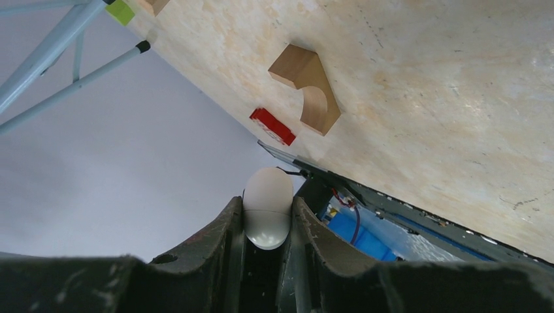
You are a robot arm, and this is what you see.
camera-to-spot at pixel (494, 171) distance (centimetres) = 16.2
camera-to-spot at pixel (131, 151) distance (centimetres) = 68.5
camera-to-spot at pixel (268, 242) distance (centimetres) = 13.1
